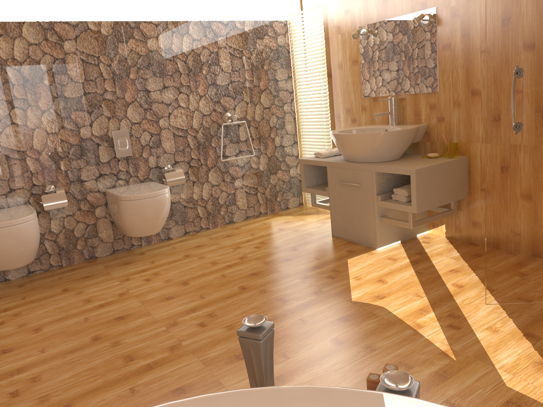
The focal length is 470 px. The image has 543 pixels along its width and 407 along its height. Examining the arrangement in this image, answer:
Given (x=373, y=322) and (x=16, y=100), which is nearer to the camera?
(x=373, y=322)

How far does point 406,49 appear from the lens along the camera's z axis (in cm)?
321

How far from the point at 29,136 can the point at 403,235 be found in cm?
265

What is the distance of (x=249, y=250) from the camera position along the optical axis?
3393mm

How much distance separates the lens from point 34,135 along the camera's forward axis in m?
3.22

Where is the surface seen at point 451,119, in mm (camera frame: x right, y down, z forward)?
(1162, -542, 3035)

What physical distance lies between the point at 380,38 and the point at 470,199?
131cm

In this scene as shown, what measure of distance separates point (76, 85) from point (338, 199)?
79.8 inches

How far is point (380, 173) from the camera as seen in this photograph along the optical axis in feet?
9.98

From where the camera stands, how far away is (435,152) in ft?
10.5

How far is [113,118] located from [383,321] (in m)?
2.44

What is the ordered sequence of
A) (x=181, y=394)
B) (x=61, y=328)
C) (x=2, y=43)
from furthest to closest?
(x=2, y=43), (x=61, y=328), (x=181, y=394)

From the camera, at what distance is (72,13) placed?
3.25m

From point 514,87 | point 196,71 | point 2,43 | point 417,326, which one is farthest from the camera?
point 196,71

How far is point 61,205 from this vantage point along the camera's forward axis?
323 cm

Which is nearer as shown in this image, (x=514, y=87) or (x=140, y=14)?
(x=514, y=87)

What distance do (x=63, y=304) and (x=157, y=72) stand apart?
185 cm

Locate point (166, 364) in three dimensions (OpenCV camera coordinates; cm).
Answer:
(-45, 69, 200)

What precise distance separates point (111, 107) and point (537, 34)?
2.75 metres

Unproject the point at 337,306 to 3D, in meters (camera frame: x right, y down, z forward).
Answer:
(0.33, 0.52, 2.38)

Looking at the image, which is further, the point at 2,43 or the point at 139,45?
the point at 139,45

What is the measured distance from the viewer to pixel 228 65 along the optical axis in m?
3.94

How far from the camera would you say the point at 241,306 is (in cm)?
250
